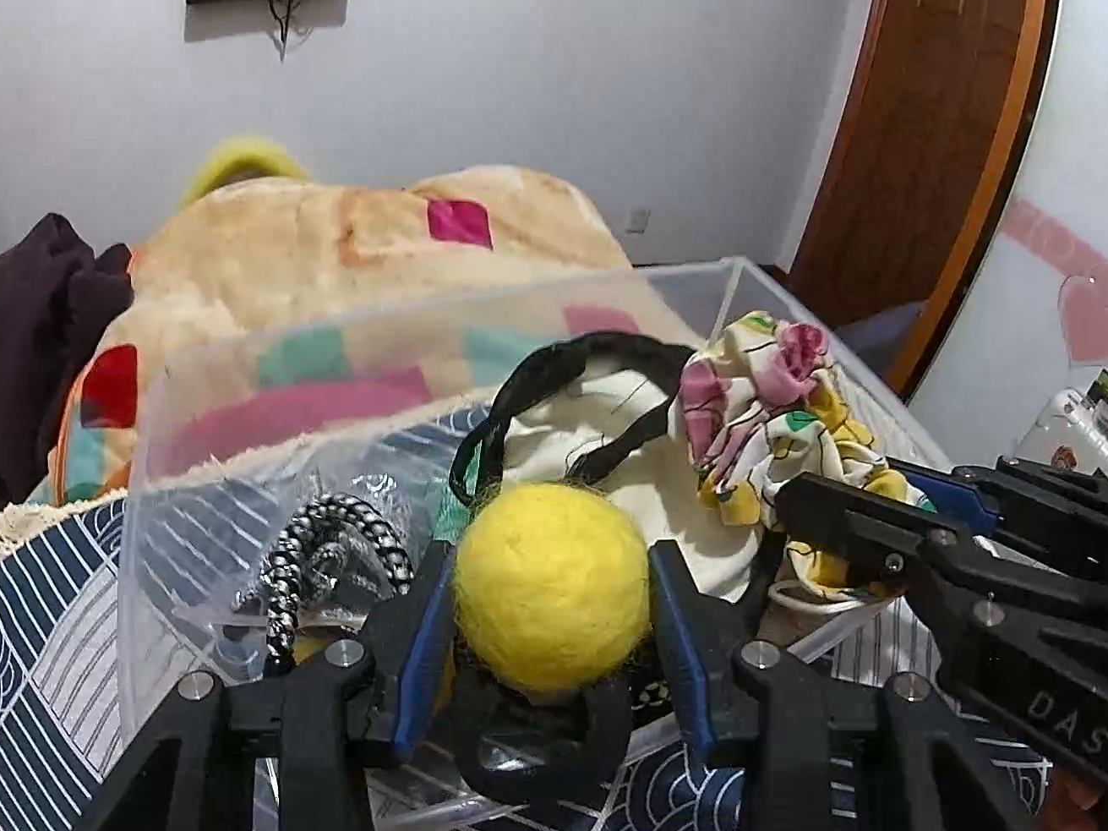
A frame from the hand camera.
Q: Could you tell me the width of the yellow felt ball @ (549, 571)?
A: about 3.9 cm
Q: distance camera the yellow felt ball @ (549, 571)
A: about 9.5 cm
